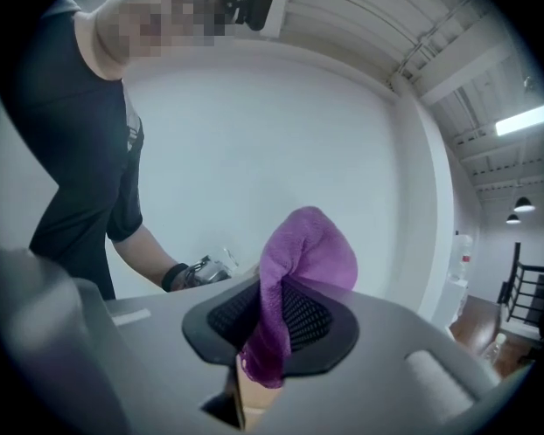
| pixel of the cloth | x=302, y=272 |
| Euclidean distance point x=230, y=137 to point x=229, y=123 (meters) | 0.090 |
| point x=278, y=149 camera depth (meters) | 0.637 |
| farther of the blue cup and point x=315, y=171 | not found |
